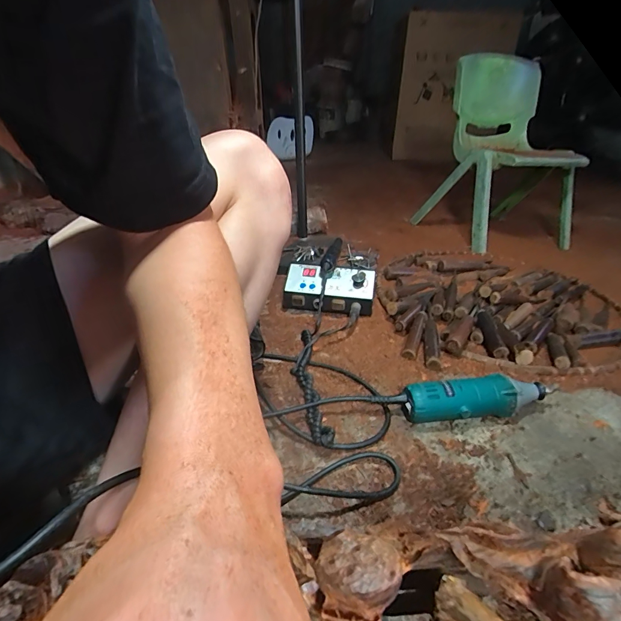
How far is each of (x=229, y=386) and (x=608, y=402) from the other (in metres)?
0.619

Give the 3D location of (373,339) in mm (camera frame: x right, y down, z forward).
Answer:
(114, 52, 686)

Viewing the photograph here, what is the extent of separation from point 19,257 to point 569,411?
0.686 meters

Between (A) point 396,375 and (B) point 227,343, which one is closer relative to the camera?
(B) point 227,343

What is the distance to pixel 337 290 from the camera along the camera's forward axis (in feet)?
2.458

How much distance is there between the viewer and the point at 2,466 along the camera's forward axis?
287 mm

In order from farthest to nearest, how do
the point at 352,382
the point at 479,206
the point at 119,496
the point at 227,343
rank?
1. the point at 479,206
2. the point at 352,382
3. the point at 119,496
4. the point at 227,343

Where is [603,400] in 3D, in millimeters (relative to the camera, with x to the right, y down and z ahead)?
(427, 132, 552)

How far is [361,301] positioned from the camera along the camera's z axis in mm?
737

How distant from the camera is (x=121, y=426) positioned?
31.5 centimetres

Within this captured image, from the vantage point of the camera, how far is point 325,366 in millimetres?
618

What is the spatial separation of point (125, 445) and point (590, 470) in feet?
1.639

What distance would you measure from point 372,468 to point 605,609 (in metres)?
0.360

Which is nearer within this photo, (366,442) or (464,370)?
(366,442)

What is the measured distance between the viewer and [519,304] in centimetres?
78.6

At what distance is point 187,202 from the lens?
0.254m

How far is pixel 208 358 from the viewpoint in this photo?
0.593 ft

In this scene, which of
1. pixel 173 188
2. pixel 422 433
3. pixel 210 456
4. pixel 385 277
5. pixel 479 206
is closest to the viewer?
pixel 210 456

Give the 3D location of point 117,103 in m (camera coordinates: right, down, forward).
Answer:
(-0.107, -0.114, 0.209)

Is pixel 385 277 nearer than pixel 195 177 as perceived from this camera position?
No

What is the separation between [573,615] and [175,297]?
0.211 metres

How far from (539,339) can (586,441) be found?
239 millimetres

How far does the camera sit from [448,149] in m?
2.341
